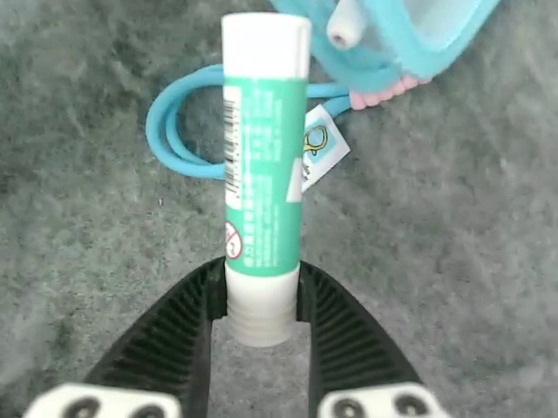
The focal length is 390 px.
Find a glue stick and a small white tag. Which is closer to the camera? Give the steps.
Glue stick: at (266, 45), depth ~ 8.5 cm
Small white tag: at (326, 147), depth ~ 17.6 cm
Compare the depths: 8.5 < 17.6
Closer: glue stick
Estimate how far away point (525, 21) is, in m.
0.18
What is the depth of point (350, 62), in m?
0.15
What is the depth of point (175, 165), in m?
0.17
